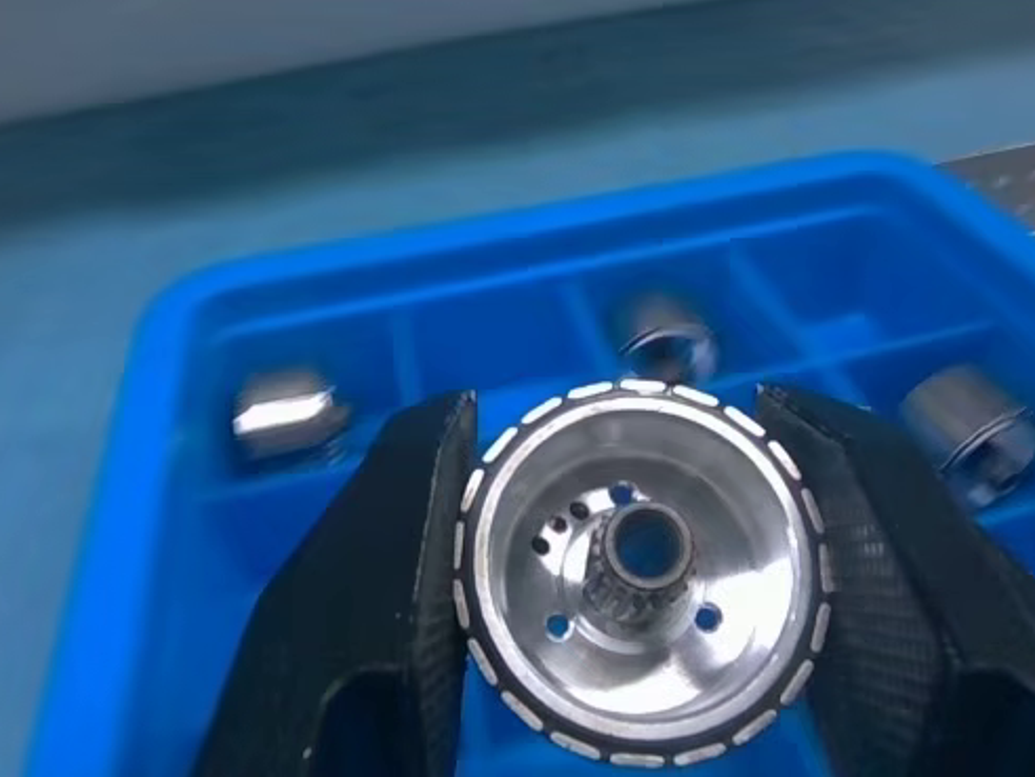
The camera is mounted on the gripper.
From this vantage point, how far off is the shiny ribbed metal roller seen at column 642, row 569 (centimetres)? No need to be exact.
8 cm

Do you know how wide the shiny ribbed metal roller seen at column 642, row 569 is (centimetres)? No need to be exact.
4 cm

